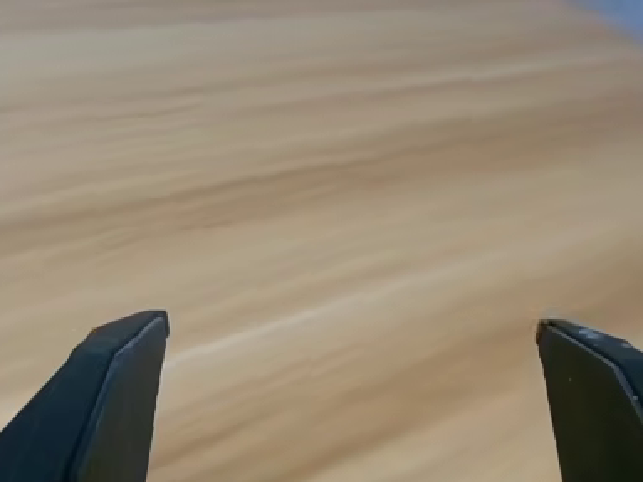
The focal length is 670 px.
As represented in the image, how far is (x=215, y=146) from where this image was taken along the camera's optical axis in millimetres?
463

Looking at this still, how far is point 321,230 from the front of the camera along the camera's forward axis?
1.353 feet

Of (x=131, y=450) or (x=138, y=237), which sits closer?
(x=131, y=450)

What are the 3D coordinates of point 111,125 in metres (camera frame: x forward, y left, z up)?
(0.464, 0.145, 0.079)

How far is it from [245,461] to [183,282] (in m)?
0.115

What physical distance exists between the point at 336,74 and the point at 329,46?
0.178 feet

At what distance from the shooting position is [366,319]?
1.179 feet

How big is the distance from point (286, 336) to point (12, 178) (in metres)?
0.200

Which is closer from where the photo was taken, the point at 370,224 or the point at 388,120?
the point at 370,224

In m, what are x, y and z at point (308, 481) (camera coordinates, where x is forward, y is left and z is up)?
(0.278, 0.006, -0.104)

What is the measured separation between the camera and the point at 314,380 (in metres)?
0.321

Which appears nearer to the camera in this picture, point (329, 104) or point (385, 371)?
point (385, 371)

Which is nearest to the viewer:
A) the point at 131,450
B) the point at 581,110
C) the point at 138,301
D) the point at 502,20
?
the point at 131,450

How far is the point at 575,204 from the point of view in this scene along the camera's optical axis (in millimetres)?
483

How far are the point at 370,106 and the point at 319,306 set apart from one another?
0.771 ft

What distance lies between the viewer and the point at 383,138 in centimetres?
50.9

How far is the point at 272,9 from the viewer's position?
663 millimetres

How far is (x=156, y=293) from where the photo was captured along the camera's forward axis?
34.9 centimetres

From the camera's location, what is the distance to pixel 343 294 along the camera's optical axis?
1.219ft

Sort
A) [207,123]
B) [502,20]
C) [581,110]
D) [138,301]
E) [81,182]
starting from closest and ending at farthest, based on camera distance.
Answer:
[138,301] < [81,182] < [207,123] < [581,110] < [502,20]

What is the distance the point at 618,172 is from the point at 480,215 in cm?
15.2

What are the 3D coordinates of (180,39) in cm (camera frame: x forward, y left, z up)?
(58.1, 12.1, 17.0)

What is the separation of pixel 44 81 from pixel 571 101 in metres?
0.445
